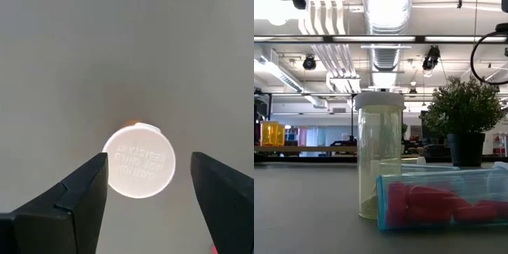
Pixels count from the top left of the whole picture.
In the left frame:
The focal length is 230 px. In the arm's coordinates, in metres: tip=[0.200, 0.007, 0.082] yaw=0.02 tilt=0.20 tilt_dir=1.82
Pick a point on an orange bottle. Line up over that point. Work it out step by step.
Orange bottle: pixel (140, 161)
Where the gripper would land: (154, 150)
Gap right in the image: about -0.008 m
Gap up in the image: about -0.007 m
Image right, in the arm's axes = (cos(yaw), sin(yaw)) = (cos(0.02), sin(0.02)) = (1.000, 0.020)
Image up, in the arm's axes = (-sin(yaw), cos(yaw)) = (-0.020, 1.000)
Move = gap right * image right + gap up * image up = -0.008 * (1.000, 0.020) + (-0.007) * (-0.020, 1.000) = (-0.008, -0.007) m
Goal = tip + move = (0.200, 0.007) + (-0.008, -0.007) = (0.192, 0.000) m
Length of the move = sqrt((-0.008)^2 + (-0.007)^2) = 0.011 m
Already lined up (within 0.02 m)? 0.011 < 0.02, so yes
